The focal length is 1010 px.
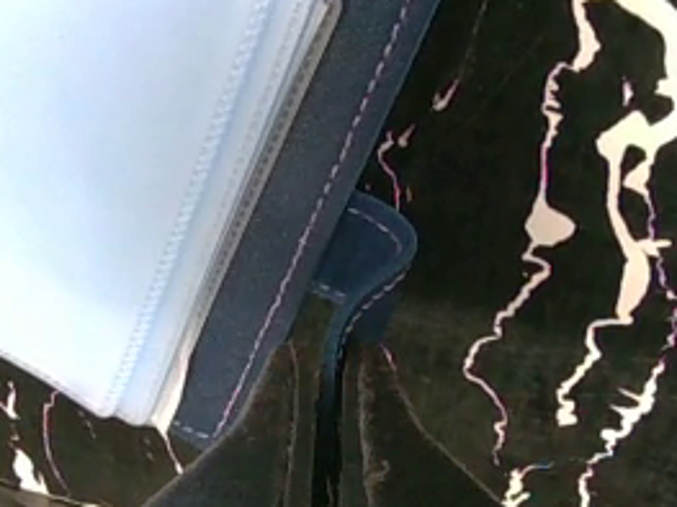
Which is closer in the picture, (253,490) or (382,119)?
(253,490)

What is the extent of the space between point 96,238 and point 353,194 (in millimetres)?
41

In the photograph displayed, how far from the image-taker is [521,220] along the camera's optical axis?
0.498ft

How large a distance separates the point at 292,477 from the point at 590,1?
0.243 ft

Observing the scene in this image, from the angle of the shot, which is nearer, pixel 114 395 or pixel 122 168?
pixel 122 168

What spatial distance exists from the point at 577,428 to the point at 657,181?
51 millimetres

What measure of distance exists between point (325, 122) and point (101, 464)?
0.110 metres

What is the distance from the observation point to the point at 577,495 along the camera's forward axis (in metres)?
0.182

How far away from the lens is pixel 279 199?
0.491 ft

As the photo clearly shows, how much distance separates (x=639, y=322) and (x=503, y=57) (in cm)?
4.9

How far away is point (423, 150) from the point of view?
14.9 centimetres

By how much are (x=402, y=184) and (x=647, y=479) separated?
2.75 inches

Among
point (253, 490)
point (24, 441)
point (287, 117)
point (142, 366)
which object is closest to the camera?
point (253, 490)

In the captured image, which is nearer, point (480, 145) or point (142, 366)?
point (480, 145)

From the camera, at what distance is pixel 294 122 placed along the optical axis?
0.142 meters

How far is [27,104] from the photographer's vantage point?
147mm

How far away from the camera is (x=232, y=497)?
0.088 meters

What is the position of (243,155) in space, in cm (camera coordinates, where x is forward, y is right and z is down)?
(14.2, -1.3, -1.4)

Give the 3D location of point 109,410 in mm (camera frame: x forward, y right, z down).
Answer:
(180, -41, 28)

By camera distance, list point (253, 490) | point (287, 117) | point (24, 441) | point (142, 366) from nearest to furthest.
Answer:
1. point (253, 490)
2. point (287, 117)
3. point (142, 366)
4. point (24, 441)

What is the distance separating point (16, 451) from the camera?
0.729 ft

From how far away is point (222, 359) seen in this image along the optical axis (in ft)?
0.560

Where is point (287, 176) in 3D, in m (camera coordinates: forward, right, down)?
(0.147, -0.007, -0.011)
